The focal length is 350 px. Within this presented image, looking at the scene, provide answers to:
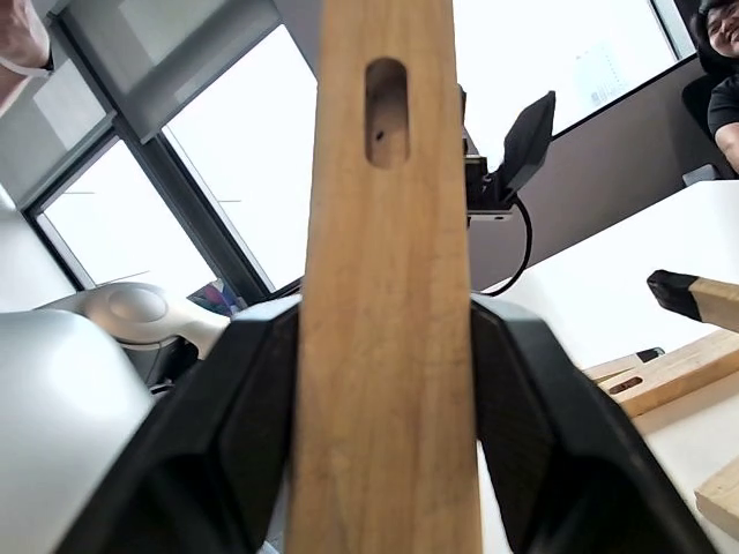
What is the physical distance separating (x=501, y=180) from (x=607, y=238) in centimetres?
63.4

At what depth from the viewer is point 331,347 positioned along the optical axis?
0.077m

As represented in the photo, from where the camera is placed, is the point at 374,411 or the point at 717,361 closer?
the point at 374,411

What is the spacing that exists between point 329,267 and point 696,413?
0.343 meters

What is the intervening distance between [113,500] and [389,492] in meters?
0.047

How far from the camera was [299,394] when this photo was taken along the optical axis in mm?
75

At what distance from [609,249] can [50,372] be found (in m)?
0.789

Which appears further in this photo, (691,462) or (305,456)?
(691,462)

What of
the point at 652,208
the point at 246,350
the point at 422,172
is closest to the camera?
the point at 246,350

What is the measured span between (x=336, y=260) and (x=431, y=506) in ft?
0.184

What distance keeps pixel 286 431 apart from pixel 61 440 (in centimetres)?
17.6

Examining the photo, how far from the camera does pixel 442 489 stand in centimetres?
7.2

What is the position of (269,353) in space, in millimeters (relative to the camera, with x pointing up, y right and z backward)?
(-11, -20, -65)

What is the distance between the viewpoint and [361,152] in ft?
0.285

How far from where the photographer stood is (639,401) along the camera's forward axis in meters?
0.302

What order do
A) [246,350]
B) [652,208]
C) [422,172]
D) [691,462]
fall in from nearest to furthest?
[246,350] < [422,172] < [691,462] < [652,208]

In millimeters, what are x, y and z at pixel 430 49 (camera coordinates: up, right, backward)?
(64, 14, -92)

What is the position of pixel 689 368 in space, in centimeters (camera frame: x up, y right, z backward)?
(-6.3, 26.4, -29.3)

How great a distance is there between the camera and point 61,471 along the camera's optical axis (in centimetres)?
16.6

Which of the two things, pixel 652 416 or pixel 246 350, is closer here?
pixel 246 350

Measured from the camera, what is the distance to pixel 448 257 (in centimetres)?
8.3

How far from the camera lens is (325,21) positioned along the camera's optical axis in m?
0.091

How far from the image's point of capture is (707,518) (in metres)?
0.207
